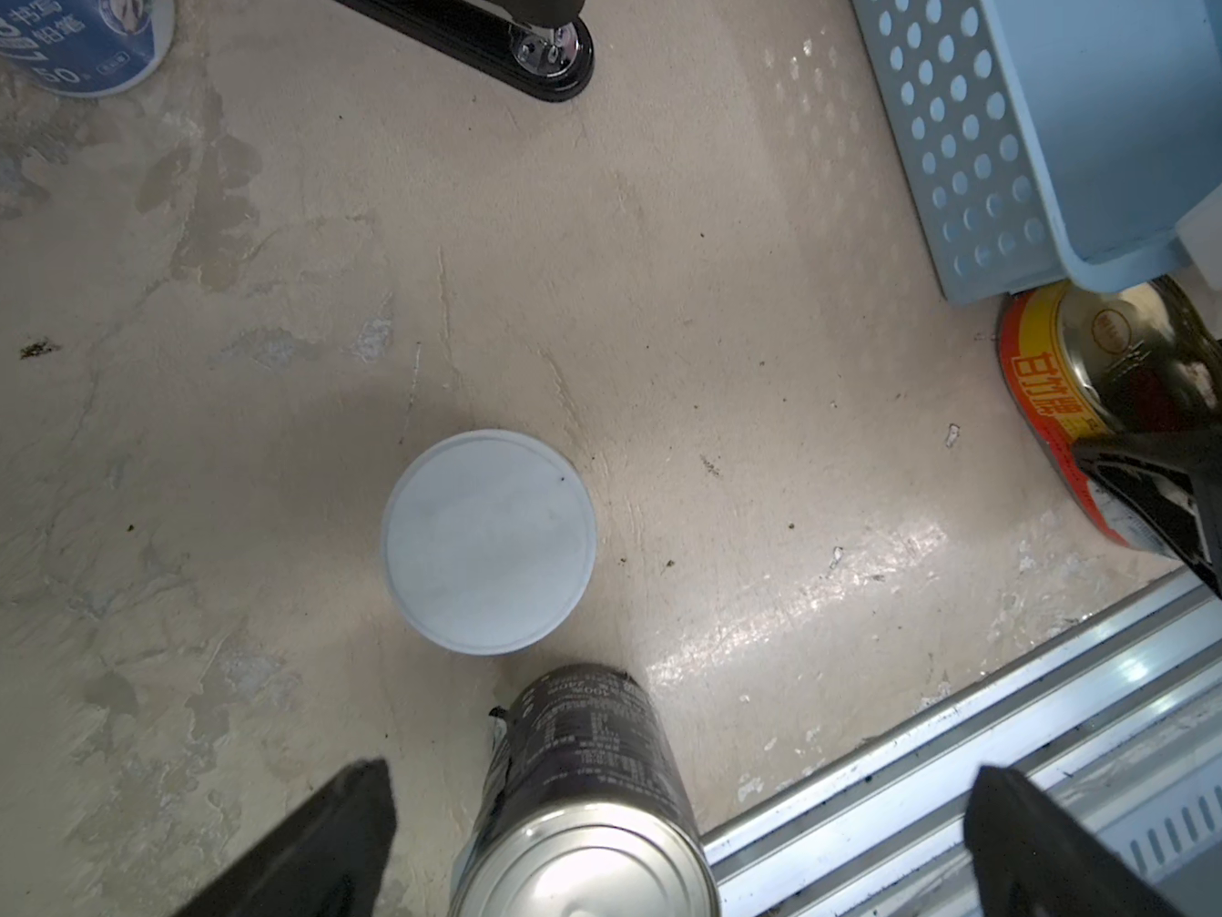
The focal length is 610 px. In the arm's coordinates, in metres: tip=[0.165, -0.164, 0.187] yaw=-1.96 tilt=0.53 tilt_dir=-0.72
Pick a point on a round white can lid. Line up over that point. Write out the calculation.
Round white can lid: pixel (492, 539)
Where the gripper would land: (614, 587)
Gap right in the picture: about -0.042 m
Gap up in the picture: about 0.028 m
Picture right, in the arm's axes = (cos(yaw), sin(yaw)) = (cos(-1.96), sin(-1.96)) = (-0.379, -0.925)
Picture up, in the arm's axes = (-sin(yaw), cos(yaw)) = (0.925, -0.379)
Move = gap right * picture right + gap up * picture up = -0.042 * (-0.379, -0.925) + 0.028 * (0.925, -0.379) = (0.042, 0.028) m
Target = tip + move = (0.165, -0.164) + (0.042, 0.028) = (0.207, -0.136) m
Distance to move = sqrt(0.042^2 + 0.028^2) = 0.050 m
Lined up before the move (within 0.02 m)? 0.050 >= 0.02, so no
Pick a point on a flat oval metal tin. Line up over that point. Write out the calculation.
Flat oval metal tin: pixel (1108, 374)
Where the gripper would land: (614, 587)
Gap right in the picture: about 0.209 m
Gap up in the picture: about 0.086 m
Picture right, in the arm's axes = (cos(yaw), sin(yaw)) = (cos(-1.96), sin(-1.96)) = (-0.379, -0.925)
Picture up, in the arm's axes = (-sin(yaw), cos(yaw)) = (0.925, -0.379)
Move = gap right * picture right + gap up * picture up = 0.209 * (-0.379, -0.925) + 0.086 * (0.925, -0.379) = (0.000, -0.226) m
Target = tip + move = (0.165, -0.164) + (0.000, -0.226) = (0.165, -0.390) m
Distance to move = sqrt(0.000^2 + (-0.226)^2) = 0.226 m
Lined up before the move (within 0.02 m)? 0.226 >= 0.02, so no
